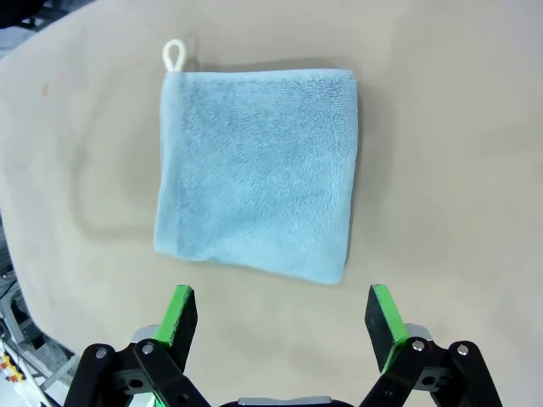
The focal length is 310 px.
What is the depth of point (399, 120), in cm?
22.2
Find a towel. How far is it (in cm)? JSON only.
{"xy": [259, 170], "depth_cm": 26.8}
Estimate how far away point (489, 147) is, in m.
0.202
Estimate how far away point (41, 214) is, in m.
0.404
